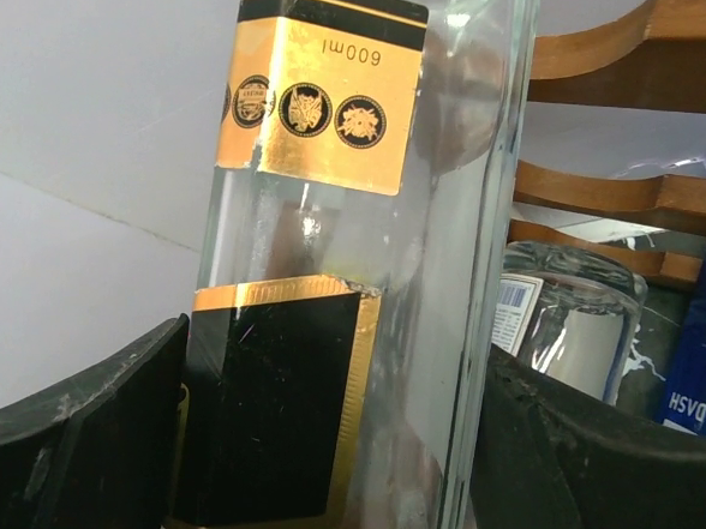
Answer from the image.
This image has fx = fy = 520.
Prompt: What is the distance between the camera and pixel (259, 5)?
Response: 10.6 cm.

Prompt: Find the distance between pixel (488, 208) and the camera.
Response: 10.9 cm.

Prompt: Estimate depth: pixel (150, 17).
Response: 34.7 cm.

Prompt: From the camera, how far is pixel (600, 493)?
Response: 6.8 cm.

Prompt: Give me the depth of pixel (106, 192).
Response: 36.4 cm.

